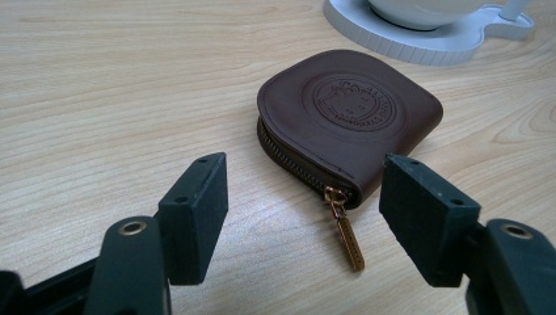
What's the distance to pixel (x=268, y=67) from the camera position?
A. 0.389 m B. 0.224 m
B
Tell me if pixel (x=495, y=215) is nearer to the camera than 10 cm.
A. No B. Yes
A
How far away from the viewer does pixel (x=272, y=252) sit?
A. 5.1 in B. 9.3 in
A
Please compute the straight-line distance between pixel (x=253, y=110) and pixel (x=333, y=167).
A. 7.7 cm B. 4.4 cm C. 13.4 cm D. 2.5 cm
A
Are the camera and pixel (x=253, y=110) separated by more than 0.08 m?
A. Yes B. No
A
